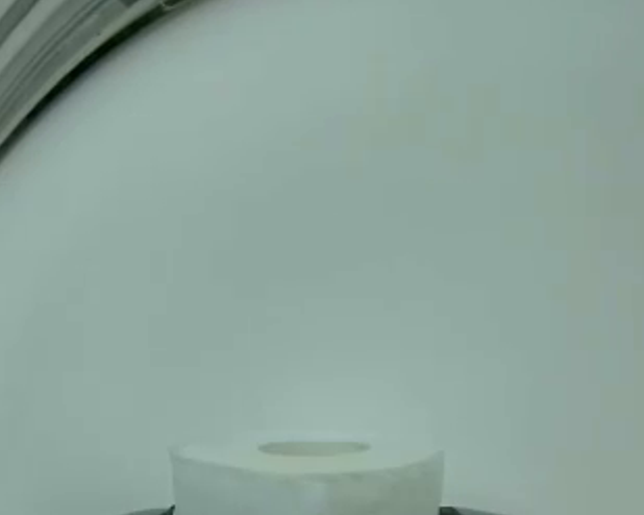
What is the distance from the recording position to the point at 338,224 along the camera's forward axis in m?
0.235

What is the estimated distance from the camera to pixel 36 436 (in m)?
0.214

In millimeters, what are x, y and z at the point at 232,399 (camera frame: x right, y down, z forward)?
(-59, 90, 183)

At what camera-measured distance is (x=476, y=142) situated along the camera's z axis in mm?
244

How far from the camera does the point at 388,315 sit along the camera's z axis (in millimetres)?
186

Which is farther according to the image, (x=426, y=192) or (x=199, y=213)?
(x=199, y=213)

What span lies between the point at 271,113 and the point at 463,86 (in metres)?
0.191

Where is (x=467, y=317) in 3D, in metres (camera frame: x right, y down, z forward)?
(0.085, 0.032, 0.172)

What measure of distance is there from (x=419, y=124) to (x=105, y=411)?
1.180 feet

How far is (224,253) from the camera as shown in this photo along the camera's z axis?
252 millimetres

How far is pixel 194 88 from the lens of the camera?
453 millimetres

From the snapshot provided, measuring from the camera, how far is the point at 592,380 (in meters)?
0.133

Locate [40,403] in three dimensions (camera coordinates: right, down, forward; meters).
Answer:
(-0.300, 0.133, 0.234)

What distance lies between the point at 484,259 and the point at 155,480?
0.873 feet

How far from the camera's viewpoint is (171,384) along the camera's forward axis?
20.2 centimetres

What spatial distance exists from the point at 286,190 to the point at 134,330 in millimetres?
176

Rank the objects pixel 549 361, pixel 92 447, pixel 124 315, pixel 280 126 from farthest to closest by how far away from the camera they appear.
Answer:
pixel 280 126 → pixel 124 315 → pixel 92 447 → pixel 549 361

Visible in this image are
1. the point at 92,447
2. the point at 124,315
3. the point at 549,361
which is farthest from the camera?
the point at 124,315

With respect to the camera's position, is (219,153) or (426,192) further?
(219,153)

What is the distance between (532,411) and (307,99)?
13.41 inches

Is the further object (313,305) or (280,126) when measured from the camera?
(280,126)

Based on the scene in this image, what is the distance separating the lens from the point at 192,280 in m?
0.248

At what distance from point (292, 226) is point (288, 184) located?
4.7cm
